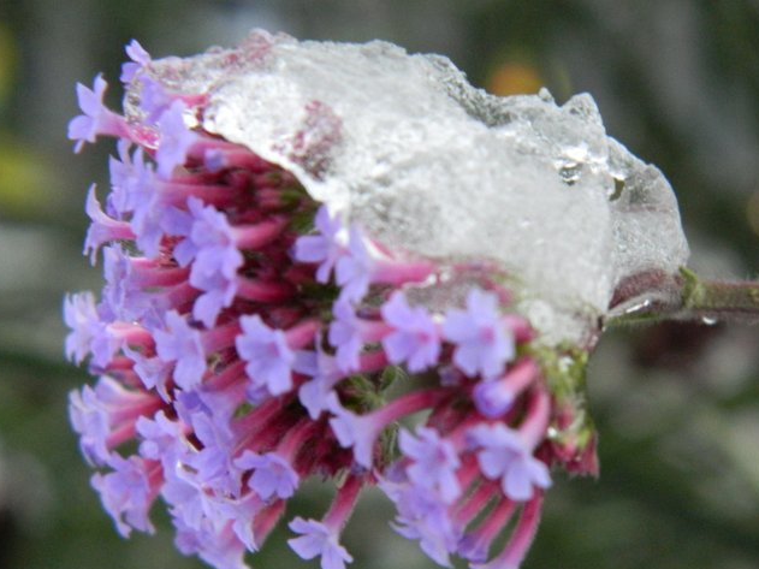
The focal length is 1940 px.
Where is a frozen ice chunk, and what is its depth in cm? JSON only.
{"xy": [445, 166], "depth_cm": 11.3}
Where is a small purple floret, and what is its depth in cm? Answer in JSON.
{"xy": [479, 336], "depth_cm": 10.5}
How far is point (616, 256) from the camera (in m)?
0.116
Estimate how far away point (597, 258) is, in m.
0.113
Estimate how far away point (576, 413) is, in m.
0.113
